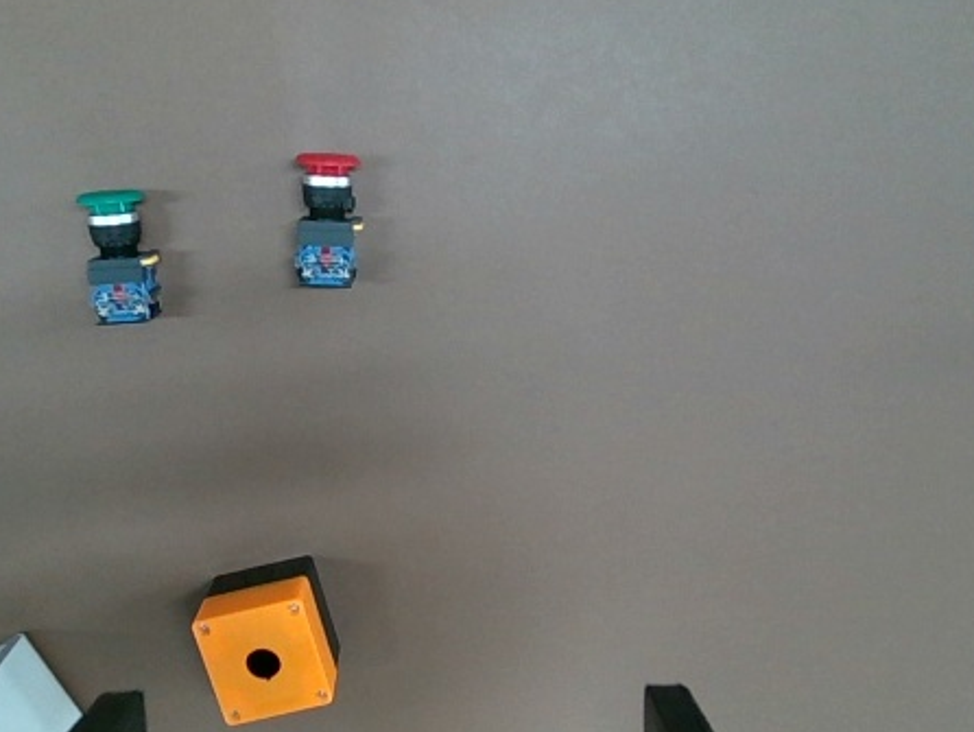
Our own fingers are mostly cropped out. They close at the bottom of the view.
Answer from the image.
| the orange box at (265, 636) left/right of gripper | left |
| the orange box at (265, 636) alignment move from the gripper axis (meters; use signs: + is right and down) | [-0.103, 0.134] |
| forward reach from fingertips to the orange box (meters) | 0.354 |
